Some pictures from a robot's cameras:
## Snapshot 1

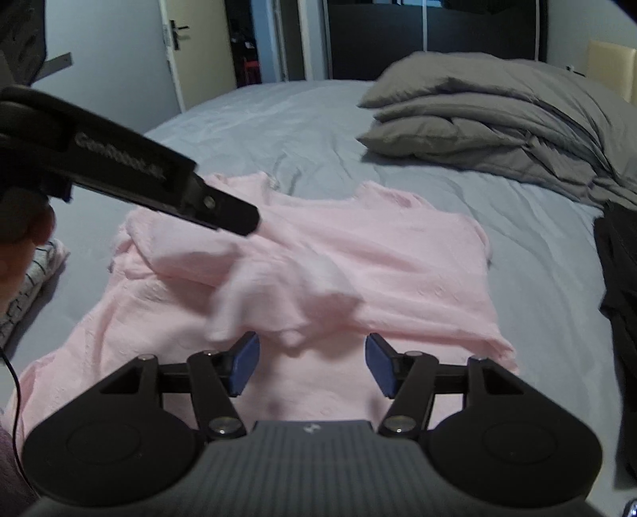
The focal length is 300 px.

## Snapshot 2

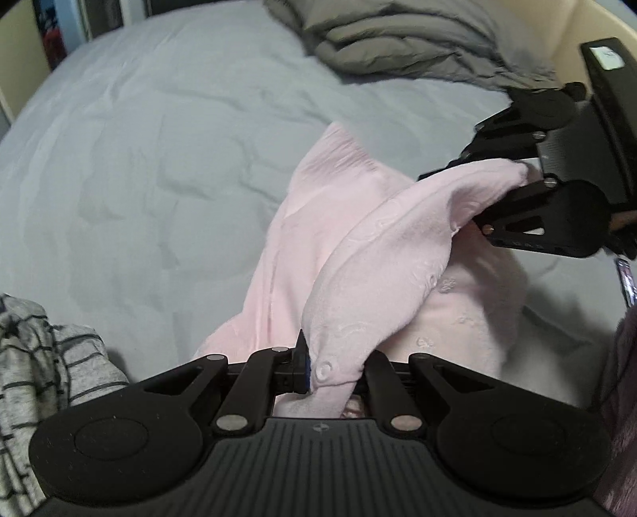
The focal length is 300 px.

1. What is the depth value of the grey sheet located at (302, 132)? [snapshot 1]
26.4 inches.
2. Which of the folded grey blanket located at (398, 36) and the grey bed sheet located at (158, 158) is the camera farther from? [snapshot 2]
The folded grey blanket.
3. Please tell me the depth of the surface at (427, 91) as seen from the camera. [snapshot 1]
19.5 inches.
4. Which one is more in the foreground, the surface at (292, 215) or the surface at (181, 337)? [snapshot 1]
The surface at (181, 337).
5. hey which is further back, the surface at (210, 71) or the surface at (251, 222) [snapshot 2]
The surface at (210, 71).
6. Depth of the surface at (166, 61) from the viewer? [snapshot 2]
20.3 inches.
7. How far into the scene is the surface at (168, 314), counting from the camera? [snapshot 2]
9.8 inches.
